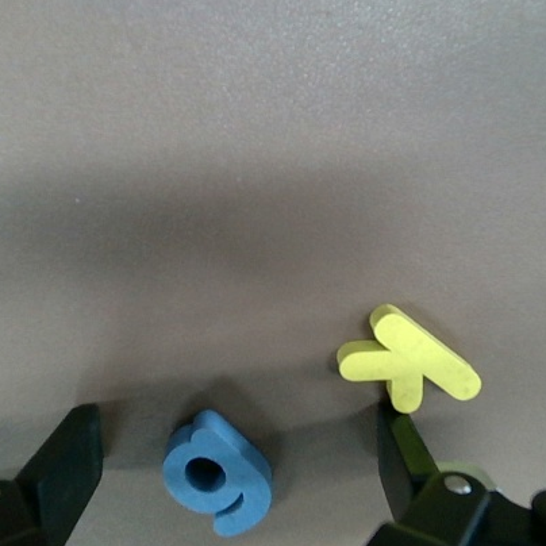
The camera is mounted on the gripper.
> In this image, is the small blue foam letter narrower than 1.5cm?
No
